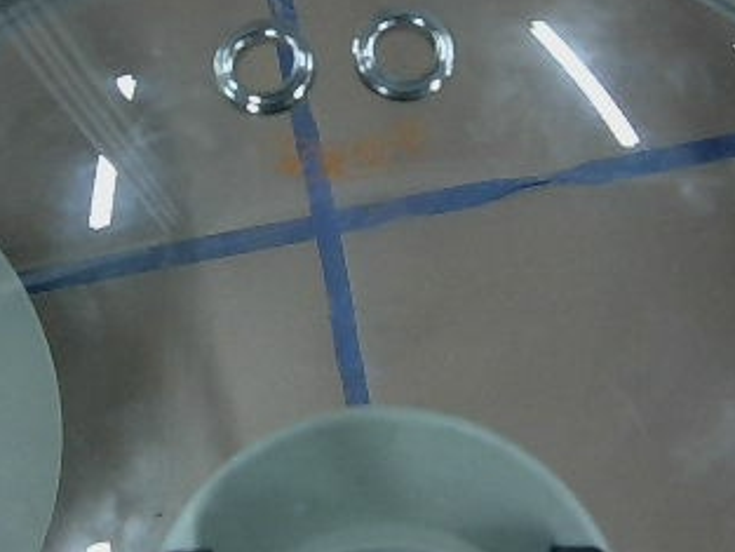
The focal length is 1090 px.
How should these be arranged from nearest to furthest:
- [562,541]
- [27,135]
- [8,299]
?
[562,541] < [8,299] < [27,135]

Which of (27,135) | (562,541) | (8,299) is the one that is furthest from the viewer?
(27,135)

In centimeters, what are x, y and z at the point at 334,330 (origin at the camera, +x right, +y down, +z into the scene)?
(-1.4, 2.2, 45.8)

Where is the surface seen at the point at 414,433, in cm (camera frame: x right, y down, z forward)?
(0.7, 2.5, 17.8)

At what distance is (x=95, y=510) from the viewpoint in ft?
1.53

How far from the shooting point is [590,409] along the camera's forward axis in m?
0.47

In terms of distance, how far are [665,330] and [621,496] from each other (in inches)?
2.88

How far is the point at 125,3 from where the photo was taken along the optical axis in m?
0.43

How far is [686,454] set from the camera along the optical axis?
471 mm

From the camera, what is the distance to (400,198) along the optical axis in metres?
0.45

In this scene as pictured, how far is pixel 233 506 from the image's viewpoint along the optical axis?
170 mm

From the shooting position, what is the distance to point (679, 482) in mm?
473

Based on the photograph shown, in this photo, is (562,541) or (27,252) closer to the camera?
(562,541)

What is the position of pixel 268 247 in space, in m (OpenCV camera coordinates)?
(-0.041, -0.012, 0.452)

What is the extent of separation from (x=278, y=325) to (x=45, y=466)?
0.11 metres

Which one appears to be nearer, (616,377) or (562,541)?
(562,541)

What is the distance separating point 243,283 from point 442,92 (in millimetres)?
114

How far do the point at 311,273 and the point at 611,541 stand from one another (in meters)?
0.17

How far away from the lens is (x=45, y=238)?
0.45m

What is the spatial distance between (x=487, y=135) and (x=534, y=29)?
4.6 centimetres

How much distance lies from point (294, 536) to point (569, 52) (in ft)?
1.05

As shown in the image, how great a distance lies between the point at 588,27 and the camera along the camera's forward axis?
0.44 meters

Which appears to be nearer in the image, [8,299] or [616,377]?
[8,299]
